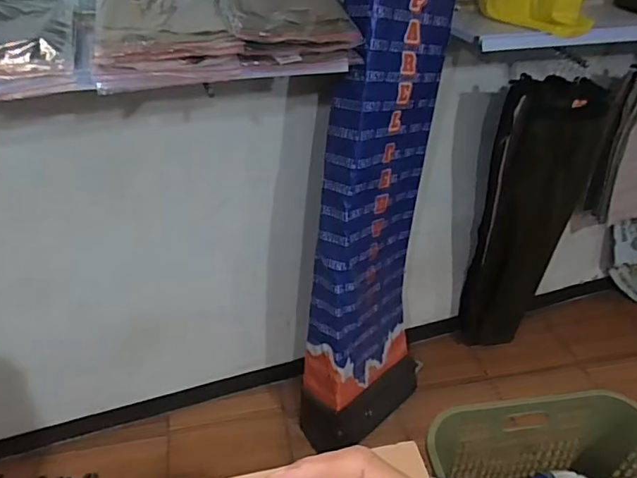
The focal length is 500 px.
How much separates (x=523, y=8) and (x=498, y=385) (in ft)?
4.159

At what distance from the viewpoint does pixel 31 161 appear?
4.401 feet

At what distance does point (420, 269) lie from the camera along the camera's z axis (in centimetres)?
192.4

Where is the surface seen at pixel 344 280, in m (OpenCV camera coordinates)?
(0.076, 0.120, 1.443)

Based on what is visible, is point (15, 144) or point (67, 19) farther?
point (15, 144)

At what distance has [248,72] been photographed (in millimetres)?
1134

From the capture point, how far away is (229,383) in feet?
5.946

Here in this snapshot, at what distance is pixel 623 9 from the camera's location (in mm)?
1685

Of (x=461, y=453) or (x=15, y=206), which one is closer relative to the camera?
(x=461, y=453)

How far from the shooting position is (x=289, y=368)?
1.828 meters

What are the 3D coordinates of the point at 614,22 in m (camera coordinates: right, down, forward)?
(1.009, -0.735, 1.704)

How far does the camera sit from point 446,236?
190.1 centimetres

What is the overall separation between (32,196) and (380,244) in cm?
99.6

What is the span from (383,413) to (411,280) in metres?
0.505

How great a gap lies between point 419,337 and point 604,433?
1122 millimetres

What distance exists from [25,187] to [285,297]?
0.854 m

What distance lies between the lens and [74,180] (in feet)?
4.612

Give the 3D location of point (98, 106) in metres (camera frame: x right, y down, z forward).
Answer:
(-0.580, -0.348, 1.337)

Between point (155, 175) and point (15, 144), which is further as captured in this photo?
point (155, 175)

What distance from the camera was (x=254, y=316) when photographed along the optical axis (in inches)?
68.82

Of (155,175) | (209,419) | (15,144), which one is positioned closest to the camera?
(15,144)

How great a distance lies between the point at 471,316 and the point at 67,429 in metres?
1.480

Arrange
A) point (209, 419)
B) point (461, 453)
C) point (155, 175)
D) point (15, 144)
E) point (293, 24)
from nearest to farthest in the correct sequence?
1. point (461, 453)
2. point (293, 24)
3. point (15, 144)
4. point (155, 175)
5. point (209, 419)
